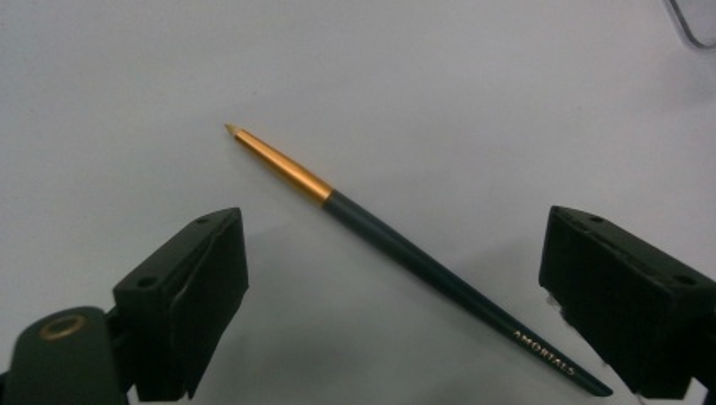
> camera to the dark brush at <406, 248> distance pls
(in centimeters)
Roughly 11.5 centimeters
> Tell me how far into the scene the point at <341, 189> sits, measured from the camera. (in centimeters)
Roughly 12.1 centimeters
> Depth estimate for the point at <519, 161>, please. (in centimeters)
Roughly 13.3 centimeters
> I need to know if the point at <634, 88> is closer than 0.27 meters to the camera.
Yes
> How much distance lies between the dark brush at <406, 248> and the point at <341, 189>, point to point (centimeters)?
Roughly 2.8 centimeters
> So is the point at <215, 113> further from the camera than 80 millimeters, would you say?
Yes
